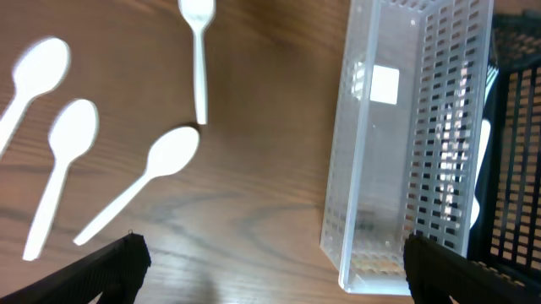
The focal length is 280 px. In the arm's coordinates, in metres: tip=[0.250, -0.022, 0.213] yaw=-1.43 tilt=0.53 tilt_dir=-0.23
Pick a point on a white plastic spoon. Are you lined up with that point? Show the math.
White plastic spoon: pixel (40, 68)
Going straight down, the gripper lands at: (231, 187)
Gap right in the image ≈ -0.196 m
Gap up in the image ≈ 0.122 m
Image right, in the arm's axes = (cos(yaw), sin(yaw)) = (cos(-1.43), sin(-1.43)) = (0.140, -0.990)
Image up, in the arm's axes = (-sin(yaw), cos(yaw)) = (0.990, 0.140)
Move = gap right · image right + gap up · image up = -0.196 · (0.140, -0.990) + 0.122 · (0.990, 0.140) = (0.093, 0.211) m
Target = tip + move = (0.250, -0.022) + (0.093, 0.211) = (0.343, 0.189) m
Distance to move = √(0.093² + 0.211²) = 0.231 m
Lined up (within 0.02 m)? 0.231 ≥ 0.02, so no
